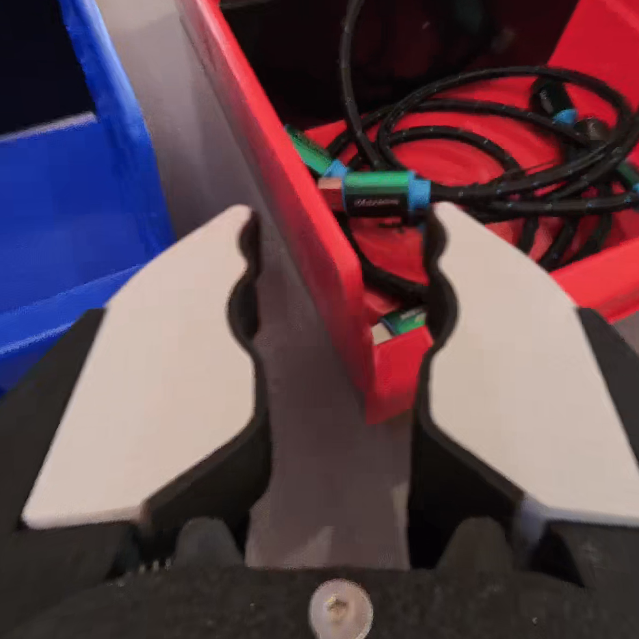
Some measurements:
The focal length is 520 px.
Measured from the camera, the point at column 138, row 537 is 6.7 centimeters away.
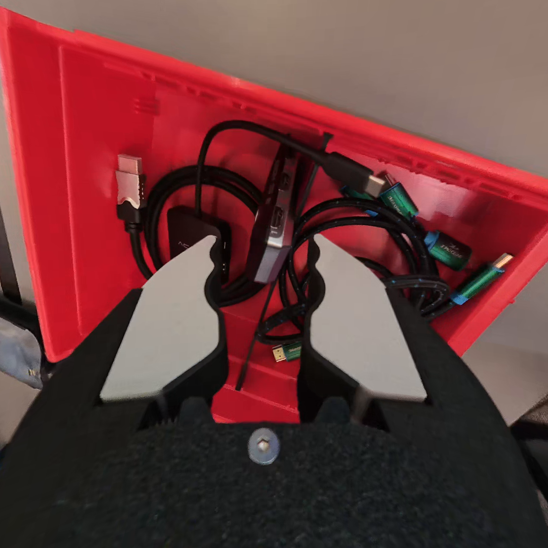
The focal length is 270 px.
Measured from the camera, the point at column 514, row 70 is 16.0 centimeters away.
